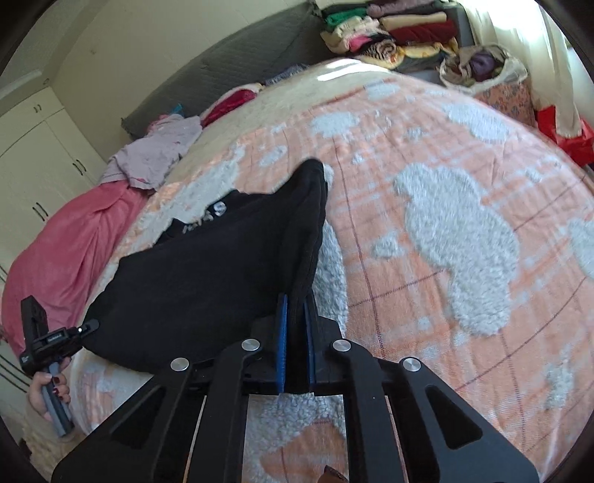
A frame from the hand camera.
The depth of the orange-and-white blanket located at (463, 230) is 5.5 in.
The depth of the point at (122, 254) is 19.7 in.
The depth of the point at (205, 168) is 22.1 in.
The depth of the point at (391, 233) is 6.8 in.
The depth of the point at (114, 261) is 19.8 in.
